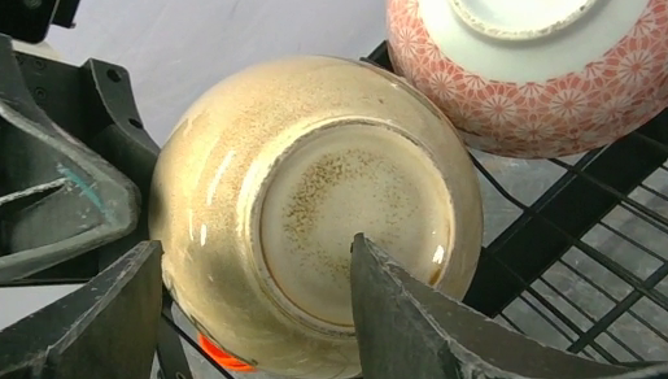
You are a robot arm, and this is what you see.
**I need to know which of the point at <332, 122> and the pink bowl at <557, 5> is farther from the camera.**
The pink bowl at <557, 5>

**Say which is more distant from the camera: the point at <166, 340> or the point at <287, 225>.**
The point at <166, 340>

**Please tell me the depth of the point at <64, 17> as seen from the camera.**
Approximately 10.2 in

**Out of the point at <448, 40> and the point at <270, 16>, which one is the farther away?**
The point at <270, 16>

